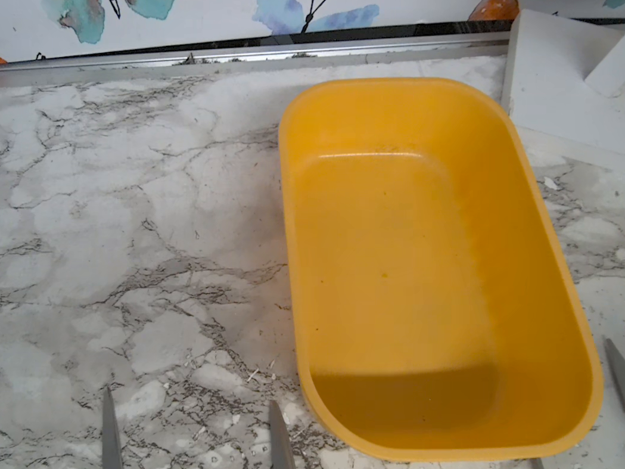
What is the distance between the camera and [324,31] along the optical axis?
18.23 inches

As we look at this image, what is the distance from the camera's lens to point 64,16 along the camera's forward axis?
0.358 metres

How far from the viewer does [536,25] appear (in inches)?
18.42

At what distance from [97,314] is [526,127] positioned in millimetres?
385

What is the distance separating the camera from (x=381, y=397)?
0.915ft

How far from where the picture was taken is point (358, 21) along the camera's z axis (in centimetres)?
46.7

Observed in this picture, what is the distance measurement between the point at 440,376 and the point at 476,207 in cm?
13.0

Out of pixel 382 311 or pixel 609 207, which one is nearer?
pixel 382 311

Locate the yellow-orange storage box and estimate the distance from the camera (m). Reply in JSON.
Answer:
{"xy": [394, 88], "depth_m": 0.330}

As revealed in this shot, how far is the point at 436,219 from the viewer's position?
35.7 centimetres

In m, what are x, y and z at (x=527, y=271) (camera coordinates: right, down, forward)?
(0.136, 0.026, 0.297)

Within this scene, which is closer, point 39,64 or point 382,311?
point 382,311

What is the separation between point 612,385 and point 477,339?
9.2 centimetres

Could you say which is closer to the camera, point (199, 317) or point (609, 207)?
point (199, 317)

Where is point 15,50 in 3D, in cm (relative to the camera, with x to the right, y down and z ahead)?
(-29.0, -16.9, 36.5)

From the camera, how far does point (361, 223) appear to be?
13.49 inches

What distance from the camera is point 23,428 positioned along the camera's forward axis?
223 millimetres

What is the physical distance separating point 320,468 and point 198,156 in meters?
0.254
